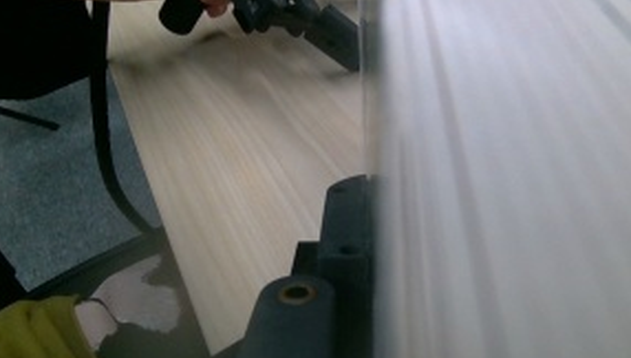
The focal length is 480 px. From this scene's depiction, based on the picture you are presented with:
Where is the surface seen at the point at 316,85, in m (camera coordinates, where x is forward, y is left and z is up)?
(0.283, -0.001, 0.055)

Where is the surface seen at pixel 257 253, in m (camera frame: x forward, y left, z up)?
(0.211, 0.025, -0.032)

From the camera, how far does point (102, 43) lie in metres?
0.358

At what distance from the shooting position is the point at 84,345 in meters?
0.257

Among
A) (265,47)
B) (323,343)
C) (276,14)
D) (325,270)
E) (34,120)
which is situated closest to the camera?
(323,343)

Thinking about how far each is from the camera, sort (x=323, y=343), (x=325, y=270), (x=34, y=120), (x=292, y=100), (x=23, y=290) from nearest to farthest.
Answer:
(x=323, y=343) < (x=325, y=270) < (x=292, y=100) < (x=23, y=290) < (x=34, y=120)

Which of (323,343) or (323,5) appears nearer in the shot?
(323,343)

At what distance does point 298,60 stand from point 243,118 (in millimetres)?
57

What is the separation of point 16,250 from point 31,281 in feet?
0.462

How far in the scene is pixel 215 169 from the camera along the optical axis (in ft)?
0.834

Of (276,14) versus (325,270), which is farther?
(276,14)

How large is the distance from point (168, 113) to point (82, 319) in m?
0.125

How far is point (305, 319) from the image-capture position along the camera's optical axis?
0.230 feet

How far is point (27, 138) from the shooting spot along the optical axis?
173.5cm

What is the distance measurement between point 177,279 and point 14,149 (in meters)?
1.677

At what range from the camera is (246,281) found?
0.663ft

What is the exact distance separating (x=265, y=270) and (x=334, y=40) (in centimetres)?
13.0

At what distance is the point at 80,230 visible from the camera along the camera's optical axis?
1.359 m

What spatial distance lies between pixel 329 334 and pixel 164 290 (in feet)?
0.846

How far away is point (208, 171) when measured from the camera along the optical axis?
25.5 centimetres

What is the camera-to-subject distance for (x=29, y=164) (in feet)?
5.331

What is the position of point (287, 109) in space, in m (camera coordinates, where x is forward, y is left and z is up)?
(0.274, 0.015, 0.039)
